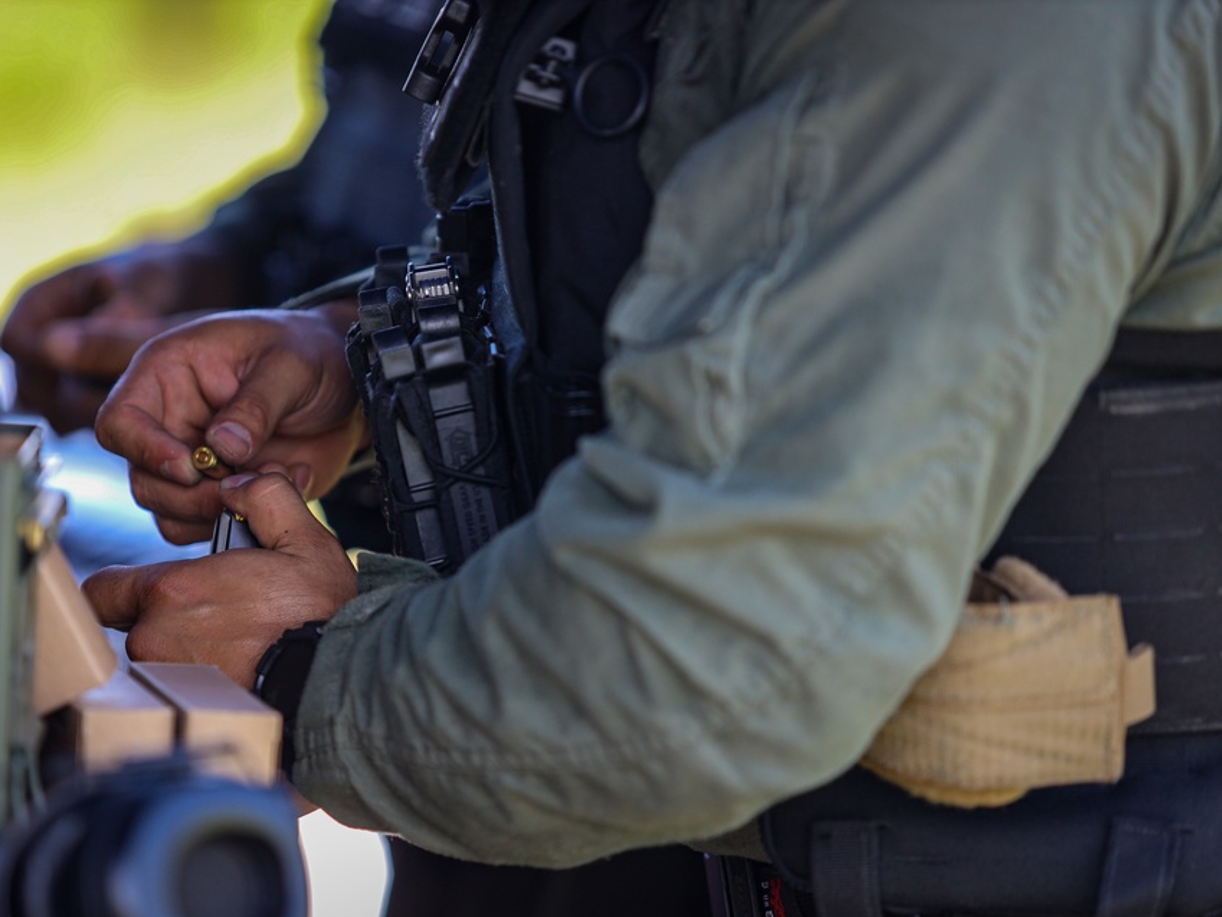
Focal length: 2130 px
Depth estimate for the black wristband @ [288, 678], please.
41.0 in.
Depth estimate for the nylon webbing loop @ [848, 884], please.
41.2 in.
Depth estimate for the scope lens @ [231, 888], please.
29.8 in.
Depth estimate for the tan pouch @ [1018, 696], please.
37.8 in.
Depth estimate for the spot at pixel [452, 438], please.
45.0 in.
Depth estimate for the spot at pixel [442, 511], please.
45.4 in.
